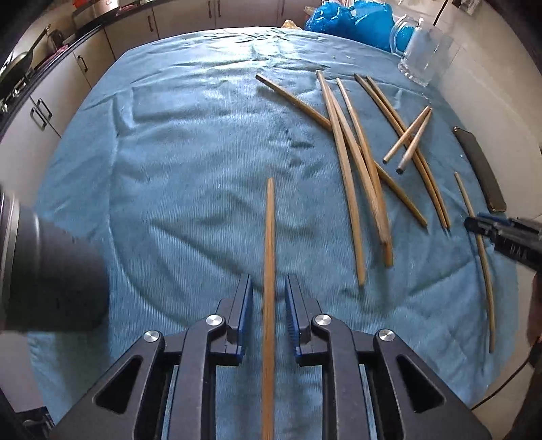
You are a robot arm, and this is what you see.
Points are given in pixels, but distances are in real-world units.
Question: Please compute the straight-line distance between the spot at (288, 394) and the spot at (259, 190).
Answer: 14.7 cm

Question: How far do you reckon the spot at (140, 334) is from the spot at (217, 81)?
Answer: 26.3 cm

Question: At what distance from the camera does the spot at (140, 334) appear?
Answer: 10.8 cm

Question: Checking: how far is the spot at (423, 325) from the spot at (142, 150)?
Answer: 29.0 cm

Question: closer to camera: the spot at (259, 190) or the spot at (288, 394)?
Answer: the spot at (288, 394)

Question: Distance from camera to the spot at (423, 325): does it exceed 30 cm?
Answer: no

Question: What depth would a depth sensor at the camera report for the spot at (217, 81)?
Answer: 19.7 cm

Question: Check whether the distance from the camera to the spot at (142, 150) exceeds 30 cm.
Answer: no

